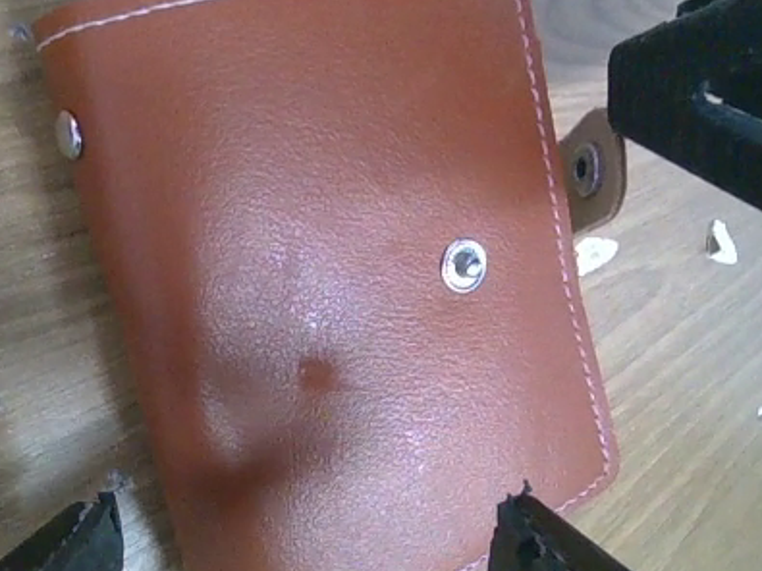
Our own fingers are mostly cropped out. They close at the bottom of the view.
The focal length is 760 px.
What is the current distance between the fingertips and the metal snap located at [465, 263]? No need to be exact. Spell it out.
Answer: Five centimetres
